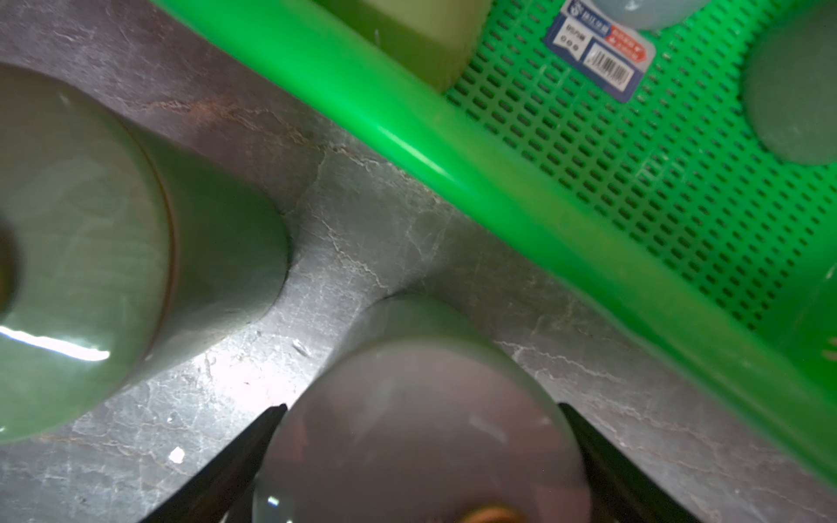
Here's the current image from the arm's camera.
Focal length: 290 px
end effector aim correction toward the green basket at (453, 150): 0.7 centimetres right, 8.0 centimetres up
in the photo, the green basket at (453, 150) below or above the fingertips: above
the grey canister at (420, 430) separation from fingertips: 3.6 centimetres
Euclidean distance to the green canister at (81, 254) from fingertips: 9.2 centimetres
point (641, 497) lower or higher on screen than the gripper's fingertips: lower
